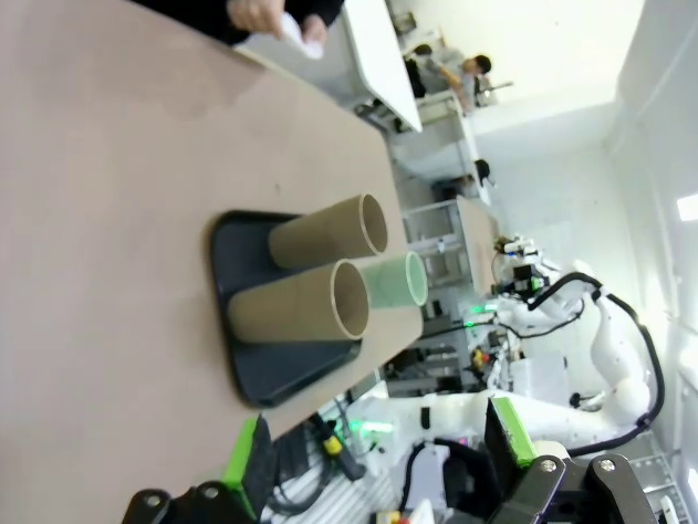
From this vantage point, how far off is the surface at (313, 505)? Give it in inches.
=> 29.7 inches.
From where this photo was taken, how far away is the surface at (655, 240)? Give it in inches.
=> 128.9 inches.
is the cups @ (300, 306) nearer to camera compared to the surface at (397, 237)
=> Yes.
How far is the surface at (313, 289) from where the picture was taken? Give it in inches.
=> 16.5 inches.
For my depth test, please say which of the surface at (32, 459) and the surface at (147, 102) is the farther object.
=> The surface at (147, 102).
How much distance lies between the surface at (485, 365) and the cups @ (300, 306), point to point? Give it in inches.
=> 90.0 inches.
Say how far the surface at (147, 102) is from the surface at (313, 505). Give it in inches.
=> 31.7 inches.
